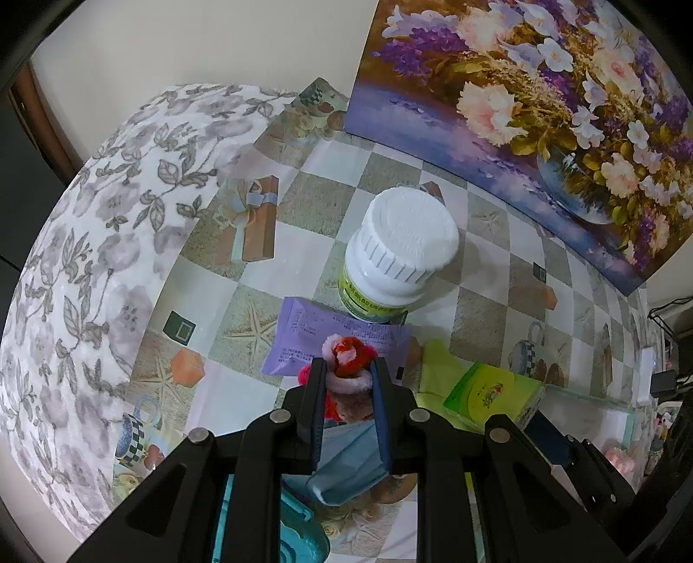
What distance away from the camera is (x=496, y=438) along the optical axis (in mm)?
64

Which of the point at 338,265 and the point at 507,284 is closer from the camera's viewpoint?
the point at 338,265

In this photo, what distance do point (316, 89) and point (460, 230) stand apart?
0.884 feet

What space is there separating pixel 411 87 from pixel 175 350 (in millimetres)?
342

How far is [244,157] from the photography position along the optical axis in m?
0.228

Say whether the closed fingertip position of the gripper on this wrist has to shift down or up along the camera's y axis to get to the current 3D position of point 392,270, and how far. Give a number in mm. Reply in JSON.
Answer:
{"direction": "up", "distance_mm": 48}

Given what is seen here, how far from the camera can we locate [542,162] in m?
0.223

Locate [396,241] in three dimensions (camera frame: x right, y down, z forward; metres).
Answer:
(0.024, -0.026, 0.121)

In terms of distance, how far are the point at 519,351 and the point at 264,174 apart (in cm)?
31.6

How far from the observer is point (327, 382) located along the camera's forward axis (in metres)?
0.114

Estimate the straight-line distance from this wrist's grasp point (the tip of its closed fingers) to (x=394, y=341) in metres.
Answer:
0.075

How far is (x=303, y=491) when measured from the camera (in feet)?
0.374

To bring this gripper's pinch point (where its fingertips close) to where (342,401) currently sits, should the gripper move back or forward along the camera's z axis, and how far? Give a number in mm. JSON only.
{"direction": "back", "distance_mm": 18}

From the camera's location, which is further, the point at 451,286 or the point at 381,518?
the point at 451,286

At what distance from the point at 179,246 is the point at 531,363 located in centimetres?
36.9

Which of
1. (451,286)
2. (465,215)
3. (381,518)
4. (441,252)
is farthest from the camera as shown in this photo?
(465,215)

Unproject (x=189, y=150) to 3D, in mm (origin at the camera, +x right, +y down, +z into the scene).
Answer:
(-191, -182, 248)

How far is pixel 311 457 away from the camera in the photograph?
66 millimetres

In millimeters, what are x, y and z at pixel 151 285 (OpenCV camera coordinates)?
(-176, -11, 195)

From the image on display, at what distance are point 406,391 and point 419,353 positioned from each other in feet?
0.402

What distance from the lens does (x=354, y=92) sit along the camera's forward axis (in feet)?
0.772

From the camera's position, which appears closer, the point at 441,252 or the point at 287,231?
the point at 441,252

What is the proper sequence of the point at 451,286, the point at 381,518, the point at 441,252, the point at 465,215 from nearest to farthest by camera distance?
1. the point at 441,252
2. the point at 381,518
3. the point at 451,286
4. the point at 465,215

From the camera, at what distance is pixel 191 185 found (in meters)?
0.232

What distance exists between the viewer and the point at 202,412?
0.563 ft

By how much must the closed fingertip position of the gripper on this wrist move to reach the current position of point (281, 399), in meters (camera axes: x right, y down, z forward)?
(-0.048, 0.042, 0.056)

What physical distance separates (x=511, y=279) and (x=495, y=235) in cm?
5.4
